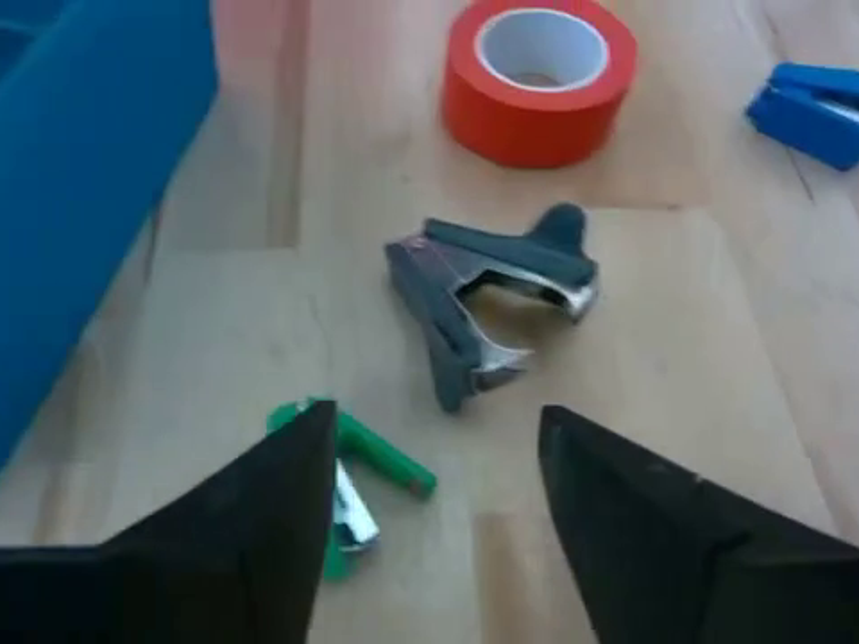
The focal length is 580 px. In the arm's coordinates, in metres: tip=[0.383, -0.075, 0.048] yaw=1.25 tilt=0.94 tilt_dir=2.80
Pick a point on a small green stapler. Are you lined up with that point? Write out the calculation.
Small green stapler: at (380, 467)
Spot straight below the gripper: (424, 489)
Gap right in the image ~ -0.010 m
Gap up in the image ~ 0.006 m
Image right, in the arm's axes = (cos(yaw), sin(yaw)) = (cos(1.25), sin(1.25)) = (0.315, 0.949)
Image up, in the arm's axes = (-sin(yaw), cos(yaw)) = (-0.949, 0.315)
Move = gap right * image right + gap up * image up = -0.010 * (0.315, 0.949) + 0.006 * (-0.949, 0.315) = (-0.009, -0.008) m
Target = tip + move = (0.383, -0.075) + (-0.009, -0.008) = (0.374, -0.083) m
Length of the move = sqrt((-0.009)**2 + (-0.008)**2) = 0.012 m
Lined up (within 0.02 m)? 0.012 < 0.02, so yes
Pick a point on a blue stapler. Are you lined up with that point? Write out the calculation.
Blue stapler: at (825, 110)
Spot straight below the gripper: (424, 489)
Gap right in the image ~ 0.132 m
Gap up in the image ~ 0.117 m
Image right, in the arm's axes = (cos(yaw), sin(yaw)) = (cos(1.25), sin(1.25)) = (0.315, 0.949)
Image up, in the arm's axes = (-sin(yaw), cos(yaw)) = (-0.949, 0.315)
Move = gap right * image right + gap up * image up = 0.132 * (0.315, 0.949) + 0.117 * (-0.949, 0.315) = (-0.069, 0.162) m
Target = tip + move = (0.383, -0.075) + (-0.069, 0.162) = (0.314, 0.087) m
Length of the move = sqrt((-0.069)**2 + 0.162**2) = 0.176 m
Lined up (within 0.02 m)? 0.176 >= 0.02, so no
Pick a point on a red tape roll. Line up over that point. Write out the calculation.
Red tape roll: at (539, 61)
Spot straight below the gripper: (424, 489)
Gap right in the image ~ 0.044 m
Gap up in the image ~ 0.143 m
Image right, in the arm's axes = (cos(yaw), sin(yaw)) = (cos(1.25), sin(1.25)) = (0.315, 0.949)
Image up, in the arm's axes = (-sin(yaw), cos(yaw)) = (-0.949, 0.315)
Move = gap right * image right + gap up * image up = 0.044 * (0.315, 0.949) + 0.143 * (-0.949, 0.315) = (-0.122, 0.087) m
Target = tip + move = (0.383, -0.075) + (-0.122, 0.087) = (0.261, 0.012) m
Length of the move = sqrt((-0.122)**2 + 0.087**2) = 0.150 m
Lined up before moving (within 0.02 m)? 0.150 >= 0.02, so no
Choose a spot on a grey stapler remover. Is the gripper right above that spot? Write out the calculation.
Grey stapler remover: at (437, 301)
Spot straight below the gripper: (424, 489)
Gap right in the image ~ 0.004 m
Gap up in the image ~ 0.042 m
Image right, in the arm's axes = (cos(yaw), sin(yaw)) = (cos(1.25), sin(1.25)) = (0.315, 0.949)
Image up, in the arm's axes = (-sin(yaw), cos(yaw)) = (-0.949, 0.315)
Move = gap right * image right + gap up * image up = 0.004 * (0.315, 0.949) + 0.042 * (-0.949, 0.315) = (-0.039, 0.017) m
Target = tip + move = (0.383, -0.075) + (-0.039, 0.017) = (0.344, -0.058) m
Length of the move = sqrt((-0.039)**2 + 0.017**2) = 0.043 m
Lined up (within 0.02 m)? 0.043 >= 0.02, so no
